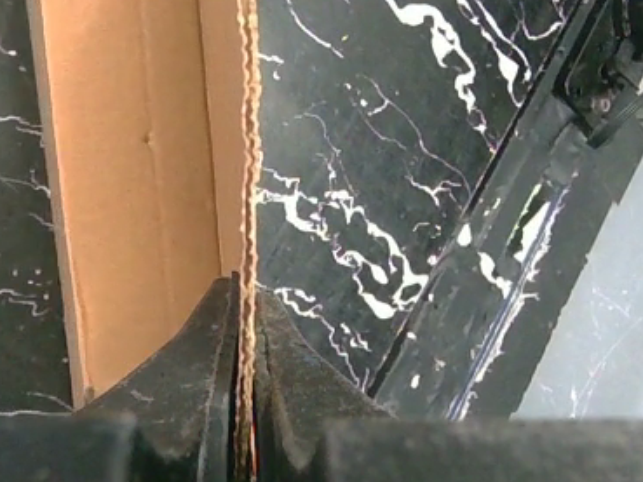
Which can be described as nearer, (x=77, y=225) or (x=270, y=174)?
(x=77, y=225)

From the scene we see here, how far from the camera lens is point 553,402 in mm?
508

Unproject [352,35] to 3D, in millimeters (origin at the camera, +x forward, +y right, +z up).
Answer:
(367, 16, 111)

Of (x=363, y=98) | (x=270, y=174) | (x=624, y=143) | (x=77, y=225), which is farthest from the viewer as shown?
(x=624, y=143)

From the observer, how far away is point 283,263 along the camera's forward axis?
35.3 cm

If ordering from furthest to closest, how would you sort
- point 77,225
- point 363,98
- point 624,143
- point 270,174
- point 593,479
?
point 624,143, point 363,98, point 270,174, point 77,225, point 593,479

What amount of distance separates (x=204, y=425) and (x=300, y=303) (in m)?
0.289

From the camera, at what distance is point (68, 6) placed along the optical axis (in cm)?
19.3

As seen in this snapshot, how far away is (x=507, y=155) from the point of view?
45.6cm

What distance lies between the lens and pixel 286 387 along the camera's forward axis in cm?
8.9

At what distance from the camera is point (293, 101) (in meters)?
0.348

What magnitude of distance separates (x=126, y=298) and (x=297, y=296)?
0.154 metres

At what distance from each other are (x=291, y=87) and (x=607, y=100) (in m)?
0.261

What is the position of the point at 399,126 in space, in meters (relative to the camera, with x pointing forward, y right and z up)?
(0.393, 0.044, 0.066)

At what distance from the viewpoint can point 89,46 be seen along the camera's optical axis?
197 millimetres

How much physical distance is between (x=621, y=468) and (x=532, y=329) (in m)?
0.470

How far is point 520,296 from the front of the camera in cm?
47.3

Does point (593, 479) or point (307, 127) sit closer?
point (593, 479)

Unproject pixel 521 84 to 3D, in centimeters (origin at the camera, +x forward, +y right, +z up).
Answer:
(45.5, 13.0, 10.3)

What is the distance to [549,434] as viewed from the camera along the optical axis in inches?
1.37

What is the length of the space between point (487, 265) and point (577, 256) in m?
0.095

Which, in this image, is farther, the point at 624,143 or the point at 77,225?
the point at 624,143

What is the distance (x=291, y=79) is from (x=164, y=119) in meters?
0.151
